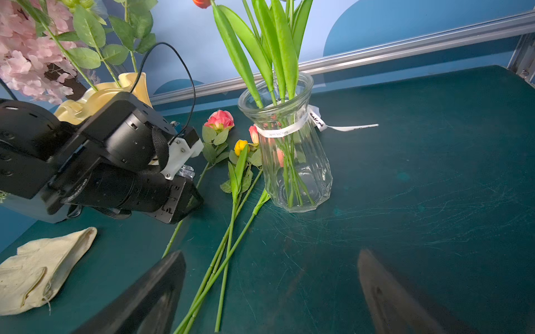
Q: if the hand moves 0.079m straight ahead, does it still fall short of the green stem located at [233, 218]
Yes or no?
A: yes
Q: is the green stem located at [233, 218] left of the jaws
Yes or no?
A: yes
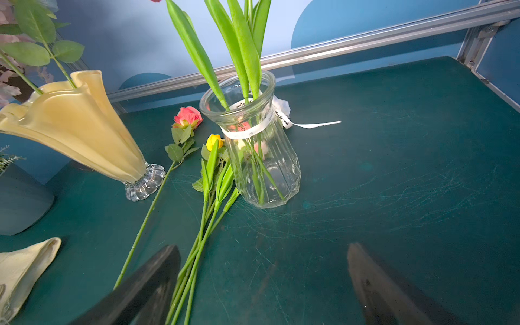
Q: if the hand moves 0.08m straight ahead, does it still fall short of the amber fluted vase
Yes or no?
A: yes
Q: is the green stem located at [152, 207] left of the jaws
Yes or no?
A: yes
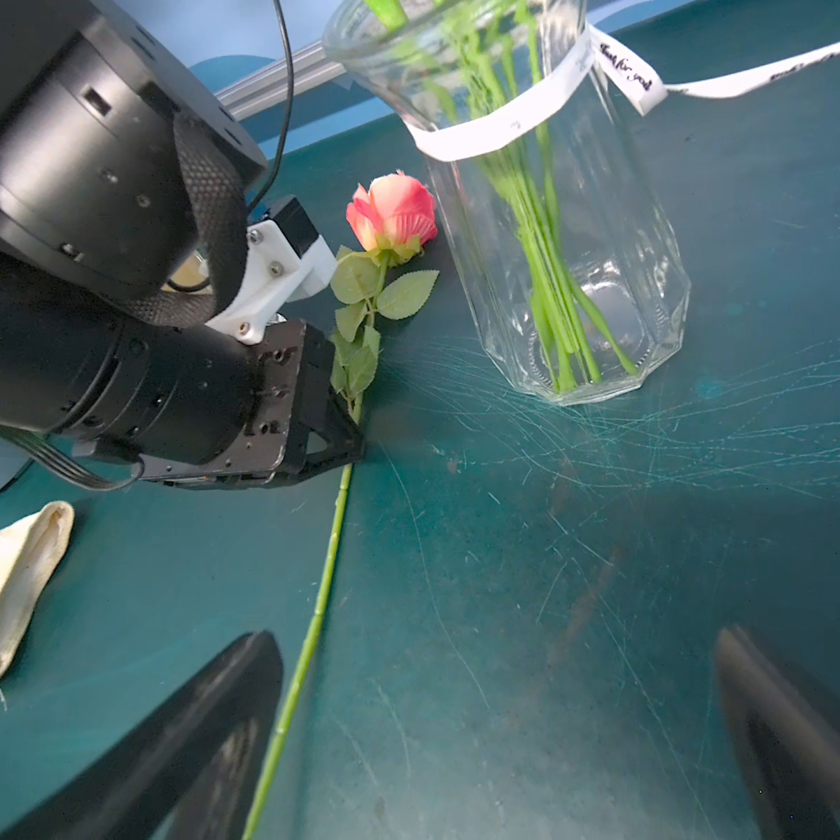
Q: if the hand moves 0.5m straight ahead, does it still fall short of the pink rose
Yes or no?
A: no
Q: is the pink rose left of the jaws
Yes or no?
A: yes
